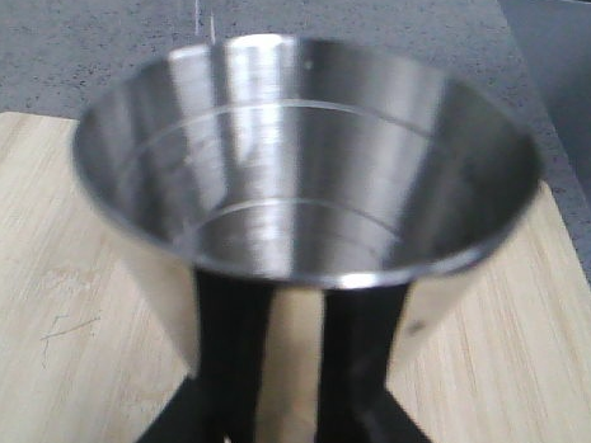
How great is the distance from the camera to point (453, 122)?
0.082 m

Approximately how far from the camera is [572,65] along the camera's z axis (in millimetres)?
779

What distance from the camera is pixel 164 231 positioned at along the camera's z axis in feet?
0.263

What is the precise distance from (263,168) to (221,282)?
4.5 cm

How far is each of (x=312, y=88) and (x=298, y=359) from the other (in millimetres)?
46

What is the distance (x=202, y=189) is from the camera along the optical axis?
0.284 feet

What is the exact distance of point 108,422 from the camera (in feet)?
0.642

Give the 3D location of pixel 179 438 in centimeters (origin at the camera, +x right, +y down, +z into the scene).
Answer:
(-1.5, 2.9, 8.3)

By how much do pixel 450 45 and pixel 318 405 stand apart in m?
0.440

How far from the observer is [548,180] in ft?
1.158

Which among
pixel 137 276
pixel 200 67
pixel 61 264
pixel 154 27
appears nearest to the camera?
pixel 137 276

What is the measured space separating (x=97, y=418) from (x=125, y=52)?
26.8 centimetres

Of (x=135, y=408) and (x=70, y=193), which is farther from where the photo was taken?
(x=70, y=193)

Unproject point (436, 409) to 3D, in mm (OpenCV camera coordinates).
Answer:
(48, 64, 215)

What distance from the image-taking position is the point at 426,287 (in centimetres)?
5.1

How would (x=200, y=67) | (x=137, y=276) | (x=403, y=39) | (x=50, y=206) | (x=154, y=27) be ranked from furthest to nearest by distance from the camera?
1. (x=403, y=39)
2. (x=154, y=27)
3. (x=50, y=206)
4. (x=200, y=67)
5. (x=137, y=276)

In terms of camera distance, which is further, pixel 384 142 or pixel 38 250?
pixel 38 250

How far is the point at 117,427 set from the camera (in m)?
0.195

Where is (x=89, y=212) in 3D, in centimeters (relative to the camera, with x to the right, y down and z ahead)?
(-8.7, -0.4, 26.3)

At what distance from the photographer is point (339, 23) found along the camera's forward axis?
0.467 meters

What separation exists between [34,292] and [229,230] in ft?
0.534

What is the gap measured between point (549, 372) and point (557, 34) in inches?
24.86

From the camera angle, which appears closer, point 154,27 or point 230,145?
point 230,145
